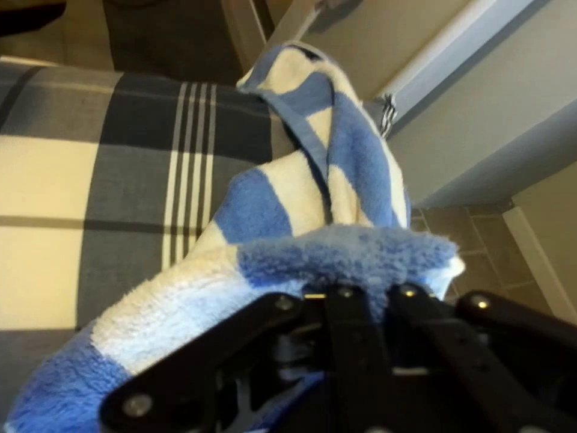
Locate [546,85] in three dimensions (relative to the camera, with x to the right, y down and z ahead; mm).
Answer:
(700, -356, 1229)

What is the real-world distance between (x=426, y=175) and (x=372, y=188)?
4.042ft

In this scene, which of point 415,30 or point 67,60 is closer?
point 415,30

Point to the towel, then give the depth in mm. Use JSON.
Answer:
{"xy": [259, 207], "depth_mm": 367}

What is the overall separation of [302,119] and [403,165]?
4.120 ft

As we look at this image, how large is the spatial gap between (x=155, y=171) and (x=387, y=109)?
33.7cm

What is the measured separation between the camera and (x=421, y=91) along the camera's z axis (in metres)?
1.47

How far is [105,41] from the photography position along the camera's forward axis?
5.753 ft

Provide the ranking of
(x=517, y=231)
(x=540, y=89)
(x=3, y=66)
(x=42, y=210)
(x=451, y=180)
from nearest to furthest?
1. (x=42, y=210)
2. (x=3, y=66)
3. (x=540, y=89)
4. (x=451, y=180)
5. (x=517, y=231)

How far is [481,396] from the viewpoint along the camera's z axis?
0.258ft

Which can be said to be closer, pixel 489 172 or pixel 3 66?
pixel 3 66

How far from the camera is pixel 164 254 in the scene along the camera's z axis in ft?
1.13

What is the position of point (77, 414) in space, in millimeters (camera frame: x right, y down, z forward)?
(-63, 59, 129)

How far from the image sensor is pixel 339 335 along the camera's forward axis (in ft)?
0.33

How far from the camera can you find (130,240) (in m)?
0.34

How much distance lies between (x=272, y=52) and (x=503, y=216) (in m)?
1.63

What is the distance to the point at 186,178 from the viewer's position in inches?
14.93

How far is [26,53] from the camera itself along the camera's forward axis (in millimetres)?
1538
